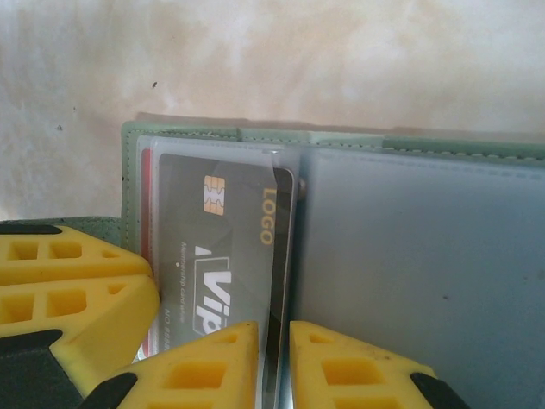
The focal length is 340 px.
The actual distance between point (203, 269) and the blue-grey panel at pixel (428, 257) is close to 0.068 m.
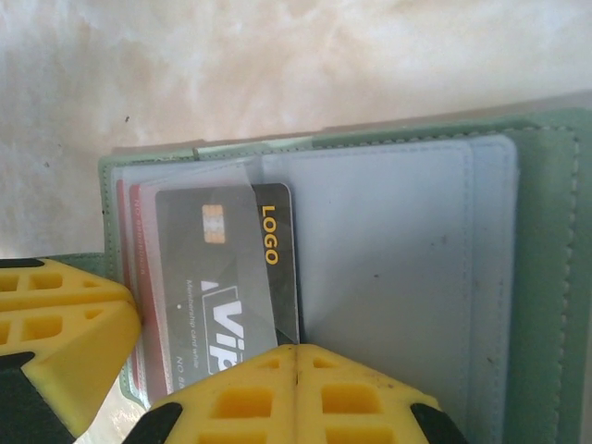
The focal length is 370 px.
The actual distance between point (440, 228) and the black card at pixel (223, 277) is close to 0.061 m.
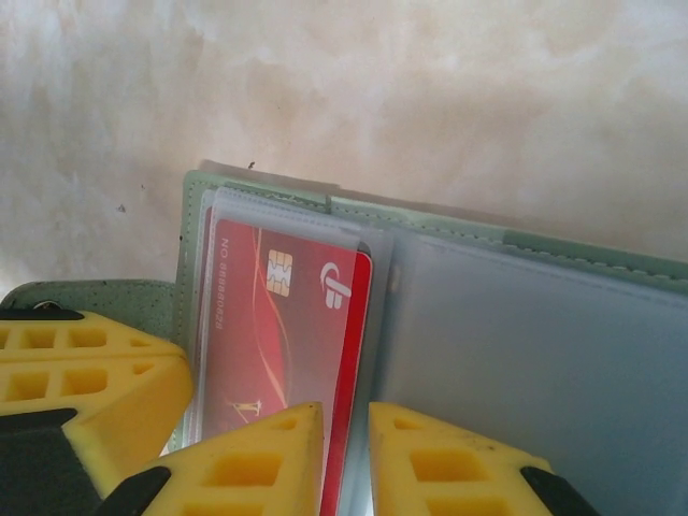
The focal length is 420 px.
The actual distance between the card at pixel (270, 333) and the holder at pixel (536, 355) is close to 0.066 m.
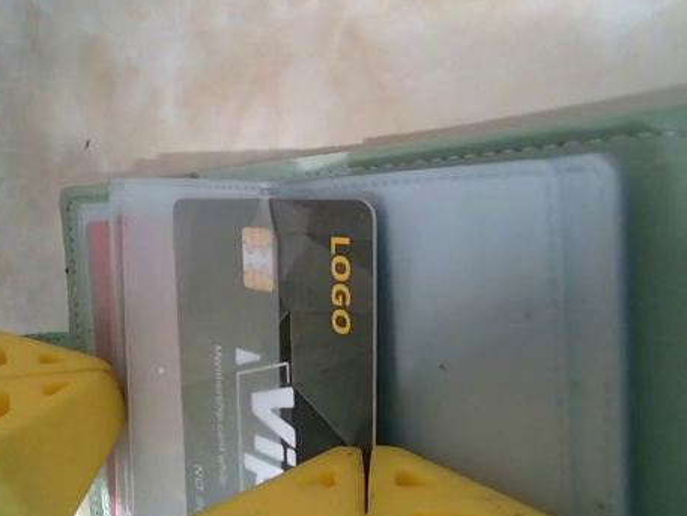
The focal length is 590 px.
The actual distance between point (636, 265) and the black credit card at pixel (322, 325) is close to 0.047 m.
